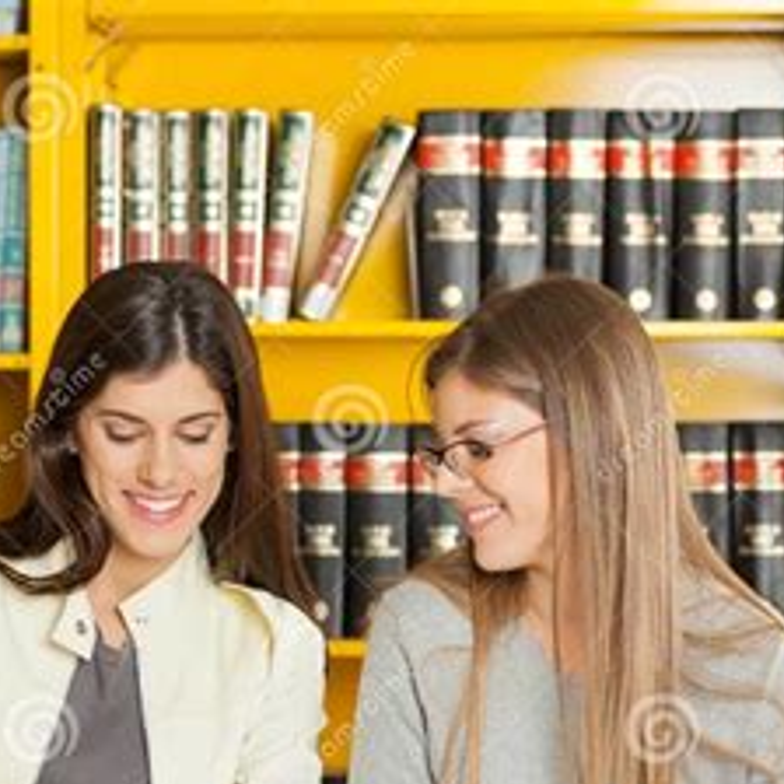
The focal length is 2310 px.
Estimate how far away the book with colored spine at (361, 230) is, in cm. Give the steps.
Edge pixels: (402, 121), (309, 322)
Actual span ≈ 30.7 cm
Span in pixels = √((402 − 309)² + (322 − 121)²) = 221 px
Depth = focal length × actual span ÷ span in pixels = 2310 × 30.7 ÷ 221 = 320.9 cm
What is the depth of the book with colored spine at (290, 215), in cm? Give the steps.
Edge pixels: (297, 110), (275, 321)
Actual span ≈ 29.1 cm
Span in pixels = √((297 − 275)² + (321 − 110)²) = 212 px
Depth = focal length × actual span ÷ span in pixels = 2310 × 29.1 ÷ 212 = 317.1 cm
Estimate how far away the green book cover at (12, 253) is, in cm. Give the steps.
Edge pixels: (18, 130), (12, 351)
Actual span ≈ 30.4 cm
Span in pixels = √((18 − 12)² + (351 − 130)²) = 221 px
Depth = focal length × actual span ÷ span in pixels = 2310 × 30.4 ÷ 221 = 317.8 cm
